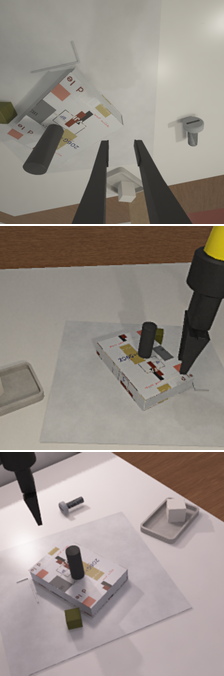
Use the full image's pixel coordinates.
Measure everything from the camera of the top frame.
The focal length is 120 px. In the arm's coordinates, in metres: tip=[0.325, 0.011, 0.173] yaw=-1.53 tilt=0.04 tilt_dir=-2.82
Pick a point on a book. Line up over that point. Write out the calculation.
Book: pixel (71, 114)
Where the gripper would land: (116, 95)
Error right in the picture: about -0.082 m
Error up in the picture: about -0.021 m
Picture right, in the arm's axes = (cos(yaw), sin(yaw)) = (cos(-1.53), sin(-1.53)) = (0.041, -0.999)
Picture up, in the arm's axes = (-sin(yaw), cos(yaw)) = (0.999, 0.041)
Move = error right * picture right + error up * picture up = -0.082 * (0.041, -0.999) + (-0.021) * (0.999, 0.041) = (-0.024, 0.081) m
New position = tip + move = (0.325, 0.011) + (-0.024, 0.081) = (0.301, 0.092) m
Length of the move = sqrt((-0.024)^2 + 0.081^2) = 0.084 m
Lined up before the move (within 0.02 m)? 0.084 >= 0.02, so no
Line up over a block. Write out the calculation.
Block: pixel (7, 112)
Where the gripper would land: (116, 95)
Error right in the picture: about -0.206 m
Error up in the picture: about -0.022 m
Picture right, in the arm's axes = (cos(yaw), sin(yaw)) = (cos(-1.53), sin(-1.53)) = (0.041, -0.999)
Picture up, in the arm's axes = (-sin(yaw), cos(yaw)) = (0.999, 0.041)
Move = error right * picture right + error up * picture up = -0.206 * (0.041, -0.999) + (-0.022) * (0.999, 0.041) = (-0.030, 0.205) m
New position = tip + move = (0.325, 0.011) + (-0.030, 0.205) = (0.295, 0.216) m
Length of the move = sqrt((-0.030)^2 + 0.205^2) = 0.207 m
Lined up before the move (within 0.02 m)? 0.207 >= 0.02, so no
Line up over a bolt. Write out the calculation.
Bolt: pixel (192, 127)
Where the gripper would land: (116, 95)
Error right in the picture: about 0.155 m
Error up in the picture: about -0.061 m
Picture right, in the arm's axes = (cos(yaw), sin(yaw)) = (cos(-1.53), sin(-1.53)) = (0.041, -0.999)
Picture up, in the arm's axes = (-sin(yaw), cos(yaw)) = (0.999, 0.041)
Move = error right * picture right + error up * picture up = 0.155 * (0.041, -0.999) + (-0.061) * (0.999, 0.041) = (-0.055, -0.157) m
New position = tip + move = (0.325, 0.011) + (-0.055, -0.157) = (0.270, -0.146) m
Length of the move = sqrt((-0.055)^2 + (-0.157)^2) = 0.166 m
Lined up before the move (within 0.02 m)? 0.166 >= 0.02, so no
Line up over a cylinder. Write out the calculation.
Cylinder: pixel (44, 150)
Where the gripper would land: (116, 95)
Error right in the picture: about -0.111 m
Error up in the picture: about -0.044 m
Picture right, in the arm's axes = (cos(yaw), sin(yaw)) = (cos(-1.53), sin(-1.53)) = (0.041, -0.999)
Picture up, in the arm's axes = (-sin(yaw), cos(yaw)) = (0.999, 0.041)
Move = error right * picture right + error up * picture up = -0.111 * (0.041, -0.999) + (-0.044) * (0.999, 0.041) = (-0.049, 0.109) m
New position = tip + move = (0.325, 0.011) + (-0.049, 0.109) = (0.276, 0.120) m
Length of the move = sqrt((-0.049)^2 + 0.109^2) = 0.120 m
Lined up before the move (within 0.02 m)? 0.120 >= 0.02, so no
